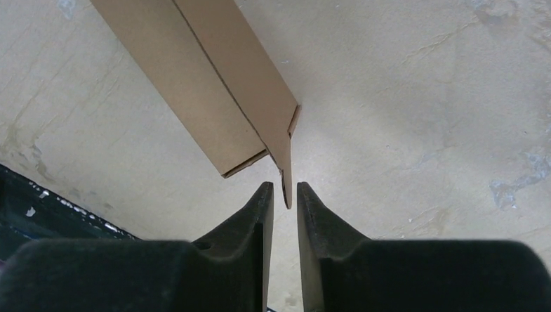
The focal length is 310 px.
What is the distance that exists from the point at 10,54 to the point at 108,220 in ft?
0.578

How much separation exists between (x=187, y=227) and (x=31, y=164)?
16.8 centimetres

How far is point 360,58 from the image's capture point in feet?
0.812

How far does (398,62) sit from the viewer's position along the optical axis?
245 mm

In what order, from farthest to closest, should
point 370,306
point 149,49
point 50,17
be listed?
point 50,17 > point 149,49 > point 370,306

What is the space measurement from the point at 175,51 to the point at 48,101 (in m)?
0.202

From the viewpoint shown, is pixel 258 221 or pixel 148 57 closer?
pixel 258 221

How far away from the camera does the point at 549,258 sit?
0.934ft

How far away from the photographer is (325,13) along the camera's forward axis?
239 mm

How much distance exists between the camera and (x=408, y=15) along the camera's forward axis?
23.3cm

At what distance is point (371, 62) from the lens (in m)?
0.248

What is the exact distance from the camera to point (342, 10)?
238mm

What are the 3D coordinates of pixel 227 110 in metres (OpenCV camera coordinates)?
(-0.027, -0.025, 0.173)

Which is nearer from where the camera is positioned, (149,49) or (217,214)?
(149,49)

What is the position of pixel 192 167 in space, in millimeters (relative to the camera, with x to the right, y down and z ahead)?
(-79, 11, 297)

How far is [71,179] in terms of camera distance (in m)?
0.316

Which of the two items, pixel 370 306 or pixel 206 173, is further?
pixel 206 173

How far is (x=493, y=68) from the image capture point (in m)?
0.238

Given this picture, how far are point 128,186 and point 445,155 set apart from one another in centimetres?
30.6

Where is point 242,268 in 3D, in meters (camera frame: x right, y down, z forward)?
(-0.006, 0.020, 0.054)

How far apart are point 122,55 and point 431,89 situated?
0.872 feet

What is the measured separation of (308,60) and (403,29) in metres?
0.078

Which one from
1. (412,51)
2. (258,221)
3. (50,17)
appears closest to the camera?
(258,221)
